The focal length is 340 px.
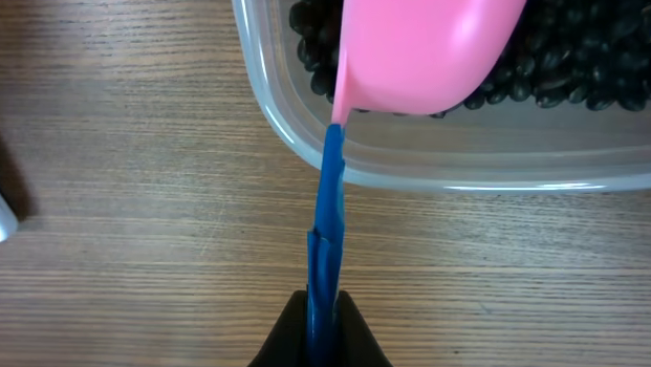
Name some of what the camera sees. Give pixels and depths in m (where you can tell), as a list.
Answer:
- pink scoop (426, 47)
- black beads (578, 68): 0.122 m

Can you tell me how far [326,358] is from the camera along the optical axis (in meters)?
0.070

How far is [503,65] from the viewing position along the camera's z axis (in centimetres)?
12.7

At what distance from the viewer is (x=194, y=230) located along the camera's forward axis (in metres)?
0.208

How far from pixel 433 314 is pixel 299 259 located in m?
0.104

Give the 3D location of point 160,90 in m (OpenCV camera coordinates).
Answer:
(-0.081, -0.046, 0.166)

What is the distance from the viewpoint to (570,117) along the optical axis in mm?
165

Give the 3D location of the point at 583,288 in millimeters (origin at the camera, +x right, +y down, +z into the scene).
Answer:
(167, 68, 220)

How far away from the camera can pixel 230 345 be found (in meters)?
0.264

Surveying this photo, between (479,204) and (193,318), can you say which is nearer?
(479,204)

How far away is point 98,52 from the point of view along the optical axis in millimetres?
158

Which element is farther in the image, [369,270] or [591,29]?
[369,270]

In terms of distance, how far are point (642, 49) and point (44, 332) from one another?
0.398 m

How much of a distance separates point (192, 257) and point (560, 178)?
20.3 centimetres

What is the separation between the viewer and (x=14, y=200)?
0.665ft

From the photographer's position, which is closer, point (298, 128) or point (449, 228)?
point (298, 128)

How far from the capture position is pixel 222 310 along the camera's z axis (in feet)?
0.801

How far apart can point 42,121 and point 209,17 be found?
0.110 metres
